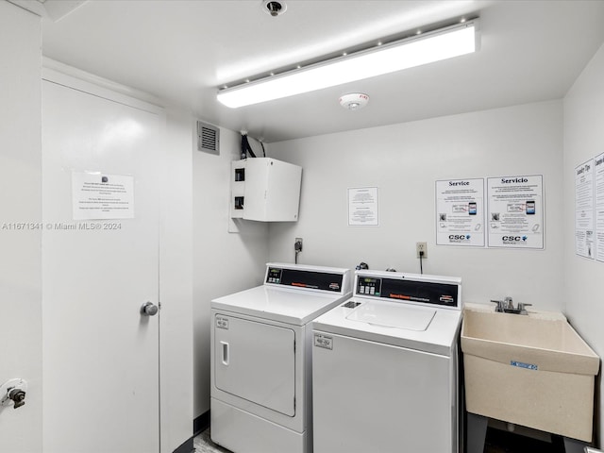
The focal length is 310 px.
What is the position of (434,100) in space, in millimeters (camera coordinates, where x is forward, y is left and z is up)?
(1943, -823, 782)

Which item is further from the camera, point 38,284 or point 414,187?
point 414,187

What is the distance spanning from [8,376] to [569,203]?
8.74 ft

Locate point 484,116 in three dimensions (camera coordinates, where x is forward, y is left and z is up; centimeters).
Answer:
(213, -124, 75)

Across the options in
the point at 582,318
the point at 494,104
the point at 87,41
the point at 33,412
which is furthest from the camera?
the point at 494,104

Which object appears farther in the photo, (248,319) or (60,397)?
(248,319)

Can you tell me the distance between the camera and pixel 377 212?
8.25ft

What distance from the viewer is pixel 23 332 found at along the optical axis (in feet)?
3.35

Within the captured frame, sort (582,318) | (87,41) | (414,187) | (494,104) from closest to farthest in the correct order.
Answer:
(87,41), (582,318), (494,104), (414,187)

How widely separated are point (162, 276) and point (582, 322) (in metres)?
2.37

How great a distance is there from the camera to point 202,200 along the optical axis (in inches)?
91.8

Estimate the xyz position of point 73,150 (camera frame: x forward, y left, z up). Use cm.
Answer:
(157, 115, 38)

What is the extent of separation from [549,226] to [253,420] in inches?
87.8

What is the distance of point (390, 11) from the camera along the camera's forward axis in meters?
1.13

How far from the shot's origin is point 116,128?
1.76 meters

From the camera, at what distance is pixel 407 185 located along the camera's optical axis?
2.40m

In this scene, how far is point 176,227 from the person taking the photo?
209cm

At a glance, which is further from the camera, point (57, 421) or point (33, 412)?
point (57, 421)

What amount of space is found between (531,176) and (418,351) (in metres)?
1.42

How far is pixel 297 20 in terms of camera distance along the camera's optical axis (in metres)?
1.18

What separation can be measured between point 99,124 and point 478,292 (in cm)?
255

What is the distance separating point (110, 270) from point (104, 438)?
0.90 m

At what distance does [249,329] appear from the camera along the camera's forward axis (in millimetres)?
1976
